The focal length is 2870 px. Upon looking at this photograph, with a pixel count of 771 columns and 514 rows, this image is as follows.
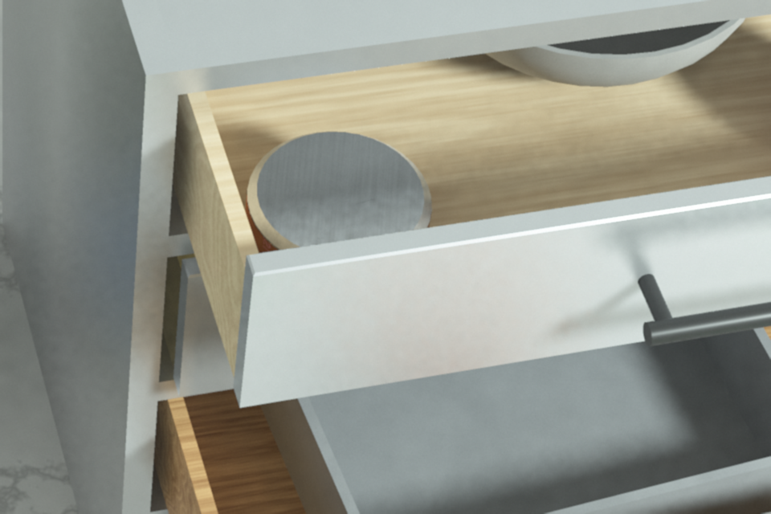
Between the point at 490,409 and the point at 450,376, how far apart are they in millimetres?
30

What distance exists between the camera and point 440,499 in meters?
1.517

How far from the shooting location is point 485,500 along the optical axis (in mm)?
1519

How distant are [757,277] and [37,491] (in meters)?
0.523

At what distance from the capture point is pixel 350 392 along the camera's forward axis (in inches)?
61.32

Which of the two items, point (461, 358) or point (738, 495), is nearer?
point (461, 358)

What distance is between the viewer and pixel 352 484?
151.7 cm

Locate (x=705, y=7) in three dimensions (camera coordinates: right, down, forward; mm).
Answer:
(147, -115, 1318)

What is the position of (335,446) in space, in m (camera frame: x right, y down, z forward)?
(-0.027, 0.101, 1.532)

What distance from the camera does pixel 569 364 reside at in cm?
158.6

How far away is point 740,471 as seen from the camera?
4.833 ft

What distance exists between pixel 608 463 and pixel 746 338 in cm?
10.0

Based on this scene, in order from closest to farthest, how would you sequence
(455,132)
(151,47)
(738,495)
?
(151,47), (455,132), (738,495)

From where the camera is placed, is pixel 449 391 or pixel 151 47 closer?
pixel 151 47

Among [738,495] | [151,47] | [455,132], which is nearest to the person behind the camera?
[151,47]

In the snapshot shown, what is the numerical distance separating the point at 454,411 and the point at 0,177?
1.314 feet

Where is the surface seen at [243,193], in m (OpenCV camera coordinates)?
(-0.067, -0.030, 1.352)

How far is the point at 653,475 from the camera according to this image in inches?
60.70

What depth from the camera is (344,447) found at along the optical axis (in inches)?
60.34

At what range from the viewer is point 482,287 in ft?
4.113

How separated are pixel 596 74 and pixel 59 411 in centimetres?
45.0
